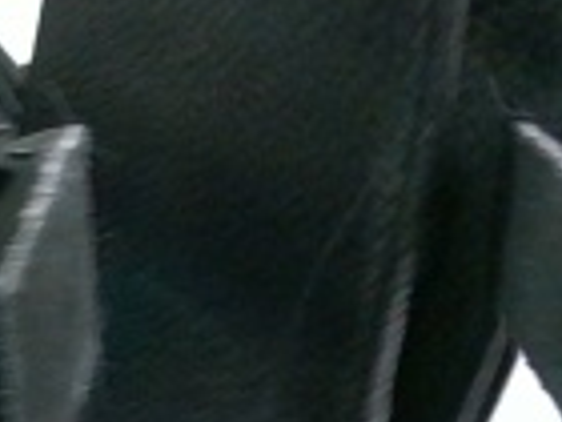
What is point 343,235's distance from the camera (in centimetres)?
11.6

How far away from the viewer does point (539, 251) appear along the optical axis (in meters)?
0.100

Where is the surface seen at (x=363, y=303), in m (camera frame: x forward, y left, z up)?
(0.114, -0.011, -0.012)

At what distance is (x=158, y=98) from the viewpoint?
146mm

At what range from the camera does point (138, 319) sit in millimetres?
152

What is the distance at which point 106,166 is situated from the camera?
0.506 ft

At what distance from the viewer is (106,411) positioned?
0.158 metres

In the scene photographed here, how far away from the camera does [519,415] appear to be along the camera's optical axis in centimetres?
26.6

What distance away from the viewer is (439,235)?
0.119 metres

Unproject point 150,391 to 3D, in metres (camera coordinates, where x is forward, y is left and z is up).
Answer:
(0.151, 0.023, -0.032)

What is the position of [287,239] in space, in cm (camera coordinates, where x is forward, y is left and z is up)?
(12.5, -0.1, -0.4)

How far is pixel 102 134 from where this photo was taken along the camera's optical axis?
6.09 inches
